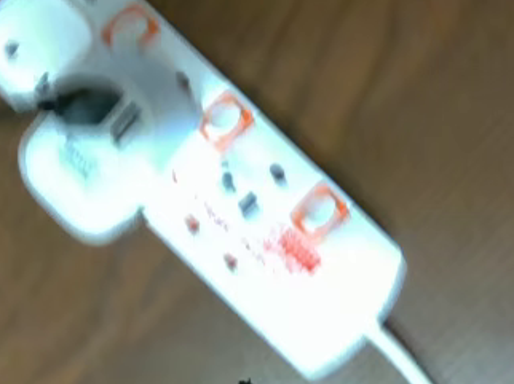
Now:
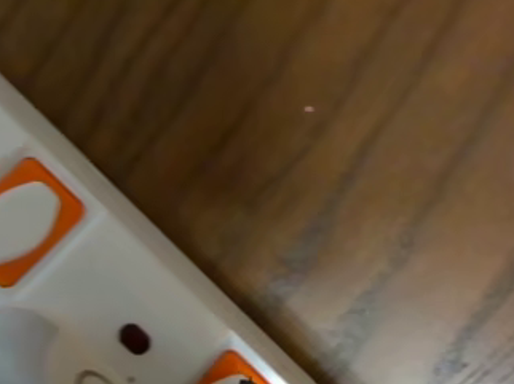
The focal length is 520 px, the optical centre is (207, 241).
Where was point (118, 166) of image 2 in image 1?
[175, 20]
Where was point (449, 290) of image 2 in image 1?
[345, 75]
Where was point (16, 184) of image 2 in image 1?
[128, 12]
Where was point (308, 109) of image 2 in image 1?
out of view
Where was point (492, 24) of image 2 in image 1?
out of view
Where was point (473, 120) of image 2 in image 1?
out of view
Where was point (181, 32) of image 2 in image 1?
out of view
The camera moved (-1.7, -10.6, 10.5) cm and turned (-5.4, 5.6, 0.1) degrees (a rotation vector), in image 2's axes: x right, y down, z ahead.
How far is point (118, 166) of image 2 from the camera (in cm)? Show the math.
In image 1: (175, 20)
Lens distortion: small
Without the rotation = (175, 20) rotated by (5.4, -5.6, -0.1) degrees = (120, -43)
Parallax in y = -43 − 166 = -209 px
Pixels from centre = -43 − 241 = -284 px
Depth = (focal length × move down − pixels from centre × move ahead) / parallax = (520 × (-10.6) − (-284) × 10.5) / (-209) = (-5512 − (-2982)) / (-209) = -2530 / (-209) = 12.1 cm
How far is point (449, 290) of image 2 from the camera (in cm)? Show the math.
In image 1: (345, 75)
Lens distortion: small
Without the rotation = (345, 75) rotated by (5.4, -5.6, -0.1) degrees = (295, 23)
Parallax in y = 23 − 290 = -267 px
Pixels from centre = 23 − 241 = -218 px
Depth = (focal length × move down − pixels from centre × move ahead) / parallax = (520 × (-10.6) − (-218) × 10.5) / (-267) = (-5512 − (-2289)) / (-267) = -3223 / (-267) = 12.1 cm
